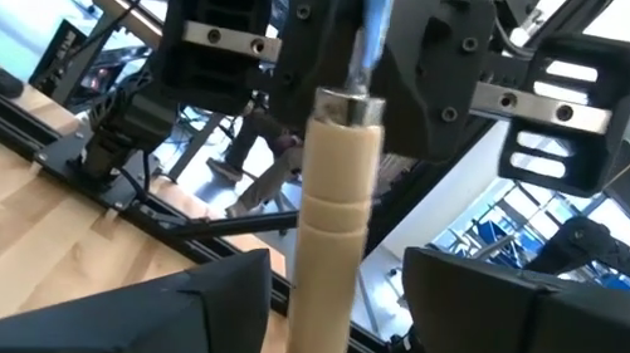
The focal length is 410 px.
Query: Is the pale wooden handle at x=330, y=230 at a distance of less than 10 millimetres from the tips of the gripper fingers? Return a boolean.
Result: false
